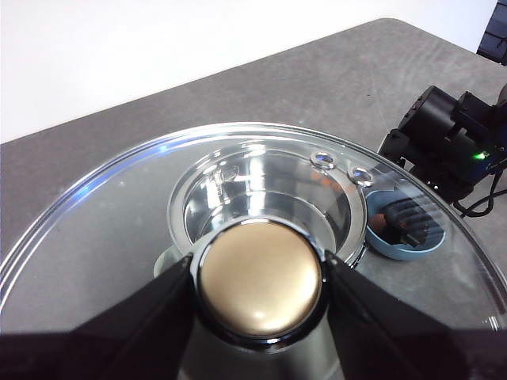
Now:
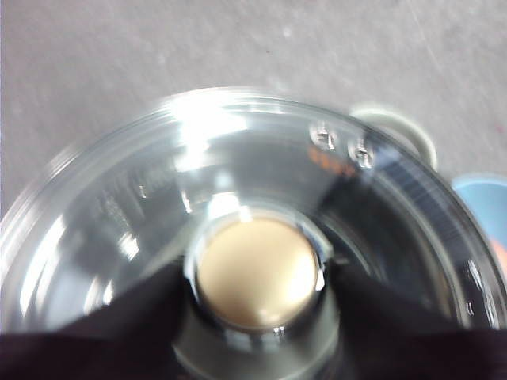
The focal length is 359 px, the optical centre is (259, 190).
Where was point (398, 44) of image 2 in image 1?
[368, 128]
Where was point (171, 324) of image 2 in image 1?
on the gripper
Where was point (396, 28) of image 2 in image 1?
[368, 120]
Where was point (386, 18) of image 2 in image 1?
[362, 115]
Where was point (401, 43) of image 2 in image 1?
[370, 128]
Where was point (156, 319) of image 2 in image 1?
on the gripper
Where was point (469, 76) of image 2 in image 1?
hidden
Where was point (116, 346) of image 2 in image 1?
on the gripper
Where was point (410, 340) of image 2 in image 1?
on the gripper
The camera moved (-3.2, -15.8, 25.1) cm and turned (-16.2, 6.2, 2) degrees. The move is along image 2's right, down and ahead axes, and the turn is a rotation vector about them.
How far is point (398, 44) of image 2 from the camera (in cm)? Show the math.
Same point in image 1: (368, 128)
Lens distortion: small
With the camera's turn undone = (368, 128) rotated by (16.2, -6.2, -2) degrees = (331, 15)
Shift in x = 331 - 398 = -67 px
Pixels from centre = 331 - 259 = 72 px
Depth = (focal length * move right - pixels from centre * move ahead) / shift = (359 * (-3.2) - 72 * 25.1) / (-67) = (-1148.8 - 1807.2) / (-67) = -2956 / (-67) = 44.1 cm
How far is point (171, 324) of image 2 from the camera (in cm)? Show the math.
Same point in image 1: it moves with the camera, so can't triangulate
Estimated depth: about 10.8 cm
